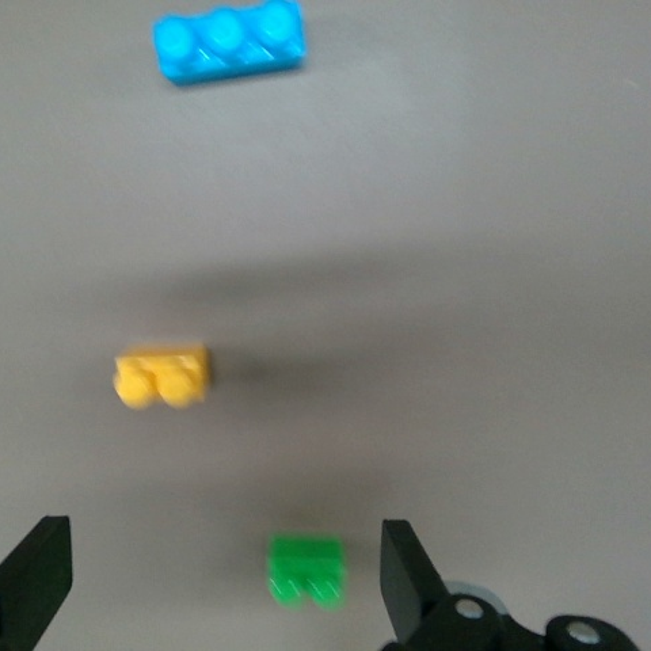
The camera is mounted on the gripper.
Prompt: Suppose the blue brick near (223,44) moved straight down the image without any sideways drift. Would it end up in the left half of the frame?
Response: yes

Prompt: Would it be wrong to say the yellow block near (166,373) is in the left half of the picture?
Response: no

